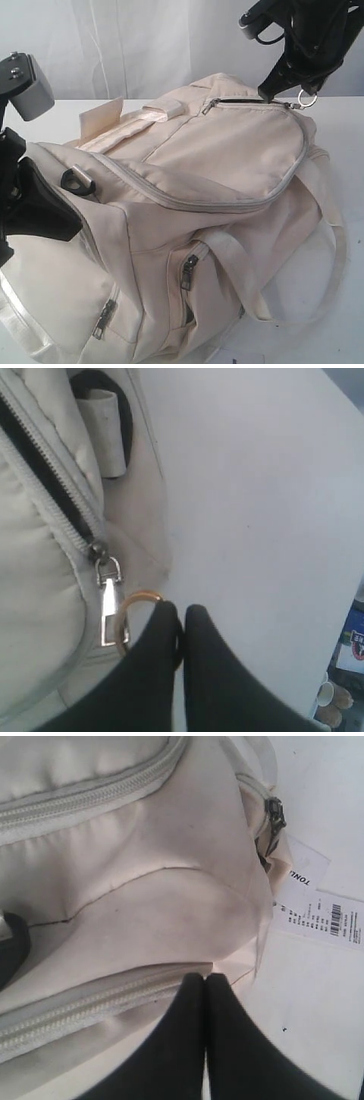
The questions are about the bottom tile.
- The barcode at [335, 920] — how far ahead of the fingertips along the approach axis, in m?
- 0.222 metres.
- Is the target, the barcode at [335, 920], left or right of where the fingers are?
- Right.
